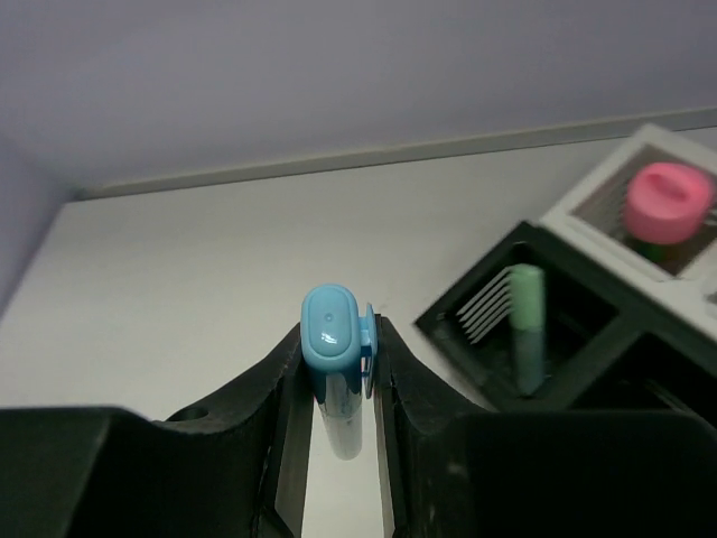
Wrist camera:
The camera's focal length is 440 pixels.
The point at 76,139 is at a depth of 28 inches.
The distance between the lens and the point at 605,256 is 11 inches.
Depth-wise, of the point at 206,359 and the point at 446,376, the nearer is the point at 446,376.
